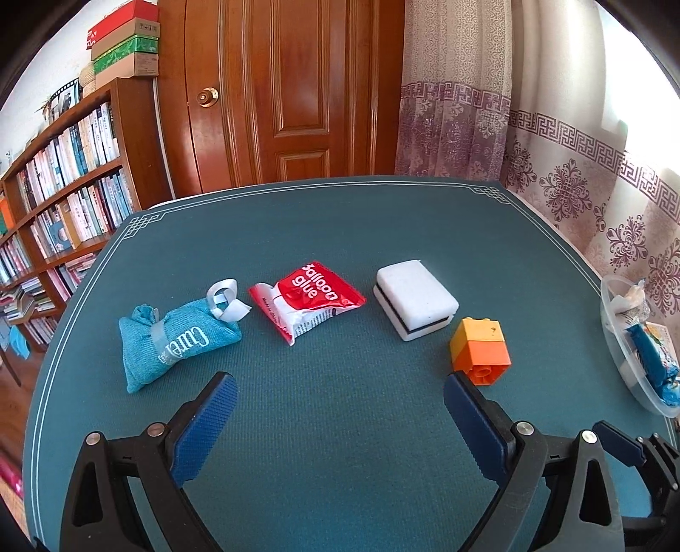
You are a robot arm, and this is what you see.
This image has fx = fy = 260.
For the white sponge block at pixel (419, 305), the width is 5 centimetres.
Of the red balloon-glue packet at pixel (310, 296) and the blue cloth pouch at pixel (199, 326), the camera is closer to the blue cloth pouch.
Measured from the camera, the farther of the orange-and-yellow toy brick at pixel (480, 355) and the white sponge block at pixel (419, 305) is the white sponge block.
